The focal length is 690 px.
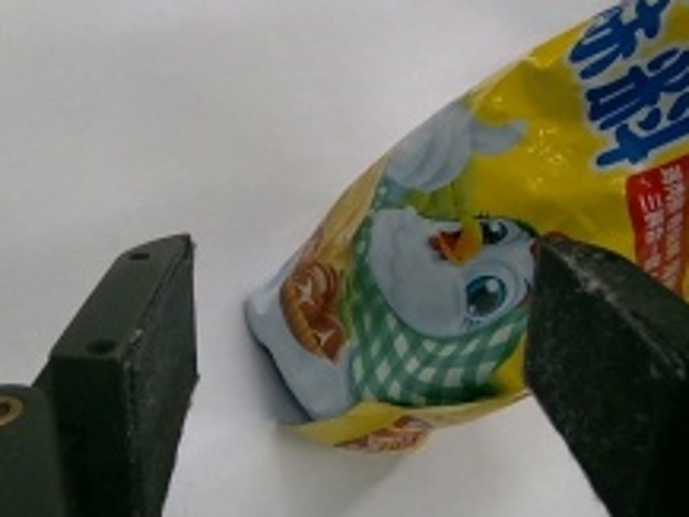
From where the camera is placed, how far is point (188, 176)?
222mm

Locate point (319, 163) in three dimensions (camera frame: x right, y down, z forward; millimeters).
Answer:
(-10, -35, 256)

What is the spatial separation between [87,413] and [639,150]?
0.379 ft

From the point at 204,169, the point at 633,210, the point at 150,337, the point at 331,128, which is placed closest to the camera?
the point at 150,337

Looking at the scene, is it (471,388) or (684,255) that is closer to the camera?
(684,255)

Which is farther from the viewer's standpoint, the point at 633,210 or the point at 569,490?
the point at 569,490

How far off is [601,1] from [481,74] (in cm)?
16.0

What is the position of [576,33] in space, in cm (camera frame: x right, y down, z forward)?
(5.2, -5.1, 16.0)

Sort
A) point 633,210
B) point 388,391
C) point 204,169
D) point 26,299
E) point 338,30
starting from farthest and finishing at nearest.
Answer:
point 338,30 → point 204,169 → point 26,299 → point 388,391 → point 633,210

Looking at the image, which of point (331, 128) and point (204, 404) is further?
point (331, 128)

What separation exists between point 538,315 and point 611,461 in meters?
0.026

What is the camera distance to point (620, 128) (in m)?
0.145

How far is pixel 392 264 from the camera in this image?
171 mm

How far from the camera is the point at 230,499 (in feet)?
0.590

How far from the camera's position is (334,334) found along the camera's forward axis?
7.19 inches

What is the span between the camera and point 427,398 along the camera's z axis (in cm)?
14.5

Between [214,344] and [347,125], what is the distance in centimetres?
11.4

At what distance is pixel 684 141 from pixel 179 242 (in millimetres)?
96

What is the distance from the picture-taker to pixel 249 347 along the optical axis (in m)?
0.204

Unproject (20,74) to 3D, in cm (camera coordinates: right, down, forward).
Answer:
(-10.0, -5.7, 20.6)

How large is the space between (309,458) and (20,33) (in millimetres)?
160

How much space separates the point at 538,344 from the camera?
10.3 cm

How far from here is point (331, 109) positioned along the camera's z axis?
27.3 centimetres
